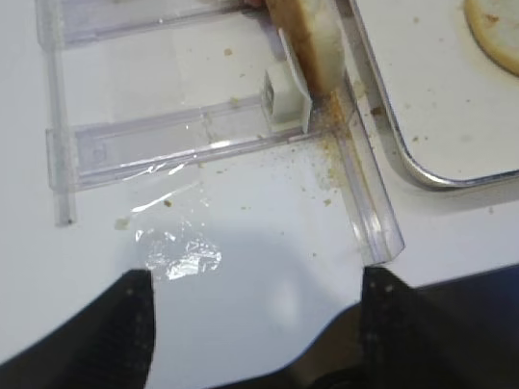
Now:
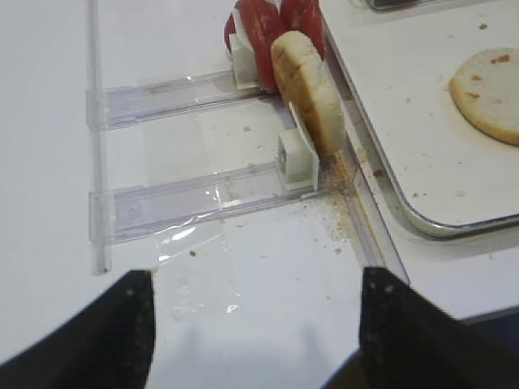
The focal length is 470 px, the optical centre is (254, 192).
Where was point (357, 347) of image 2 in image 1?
[343, 308]
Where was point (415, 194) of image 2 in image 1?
[416, 138]
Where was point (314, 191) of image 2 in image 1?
[304, 133]
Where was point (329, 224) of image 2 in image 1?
[319, 171]
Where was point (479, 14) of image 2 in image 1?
out of view
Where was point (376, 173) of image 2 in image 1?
[373, 111]
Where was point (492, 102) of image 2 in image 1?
[512, 28]
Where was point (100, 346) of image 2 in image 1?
on the gripper
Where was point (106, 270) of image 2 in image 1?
[71, 221]
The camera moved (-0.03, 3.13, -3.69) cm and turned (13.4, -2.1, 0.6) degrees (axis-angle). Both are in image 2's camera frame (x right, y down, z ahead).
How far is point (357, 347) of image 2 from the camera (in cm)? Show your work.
Same point in image 1: (343, 308)
Lens distortion: small
With the camera's turn undone = (343, 308) rotated by (-13.4, 2.1, -0.6) degrees = (372, 435)
Parallax in y = 435 - 347 = 88 px
Pixels from centre = 435 - 192 = 243 px
Depth = (focal length · move down - pixels from centre · move ahead) / parallax = (470 · 3.13 - 243 · (-3.69)) / 88 = (1471.1 - (-896.67)) / 88 = 2367.77 / 88 = 26.9 cm
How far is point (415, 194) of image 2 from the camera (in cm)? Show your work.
Same point in image 1: (416, 138)
Lens distortion: small
With the camera's turn undone = (416, 138) rotated by (-13.4, 2.1, -0.6) degrees = (436, 247)
Parallax in y = 247 - 194 = 53 px
Pixels from centre = 247 - 192 = 55 px
Depth = (focal length · move down - pixels from centre · move ahead) / parallax = (470 · 3.13 - 55 · (-3.69)) / 53 = (1471.1 - (-202.95)) / 53 = 1674.05 / 53 = 31.6 cm
